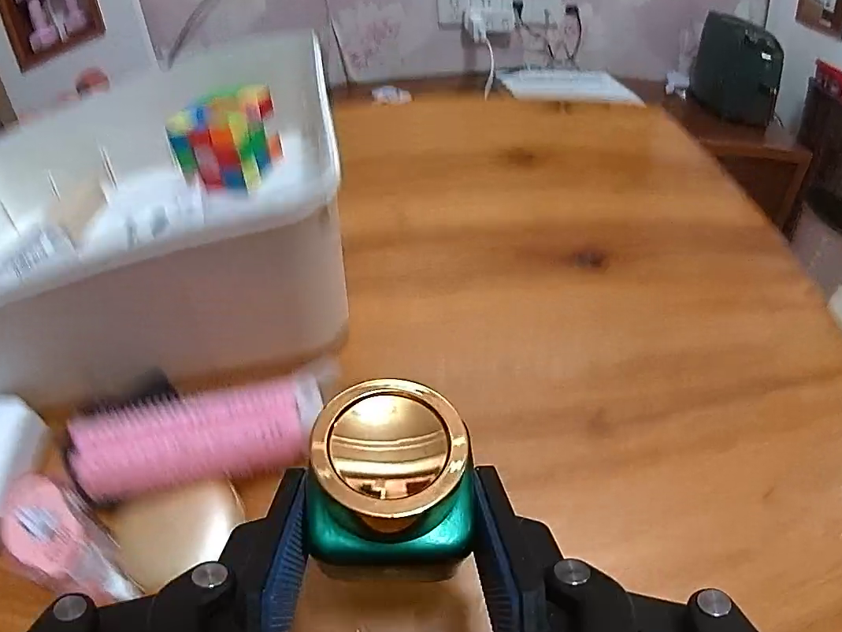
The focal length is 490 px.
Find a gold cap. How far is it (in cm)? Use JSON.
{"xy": [391, 447], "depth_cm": 9.8}
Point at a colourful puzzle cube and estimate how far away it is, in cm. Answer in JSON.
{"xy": [224, 145], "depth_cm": 27.6}
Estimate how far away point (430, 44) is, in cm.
107.6
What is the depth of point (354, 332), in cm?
22.1
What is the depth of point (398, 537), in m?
0.092
